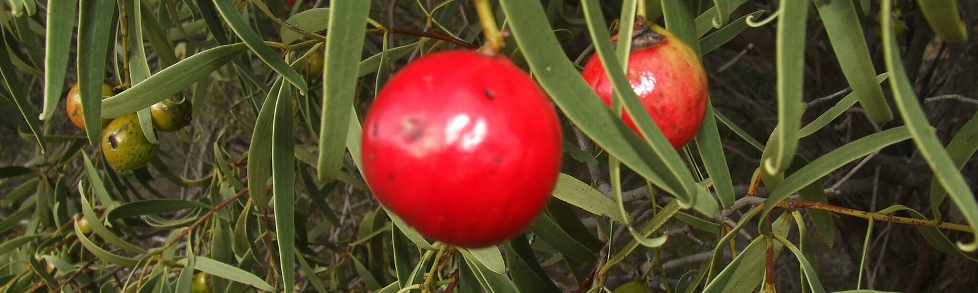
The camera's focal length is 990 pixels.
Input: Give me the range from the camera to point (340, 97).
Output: approximately 12.9 centimetres
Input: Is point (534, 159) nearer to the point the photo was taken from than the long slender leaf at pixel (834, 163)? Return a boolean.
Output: true
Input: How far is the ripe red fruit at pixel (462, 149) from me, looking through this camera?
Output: approximately 11.6 centimetres
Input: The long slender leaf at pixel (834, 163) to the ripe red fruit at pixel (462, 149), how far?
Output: approximately 8.7 centimetres
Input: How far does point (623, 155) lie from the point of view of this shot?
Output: approximately 13.1 centimetres
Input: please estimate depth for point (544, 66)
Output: approximately 13.1 centimetres
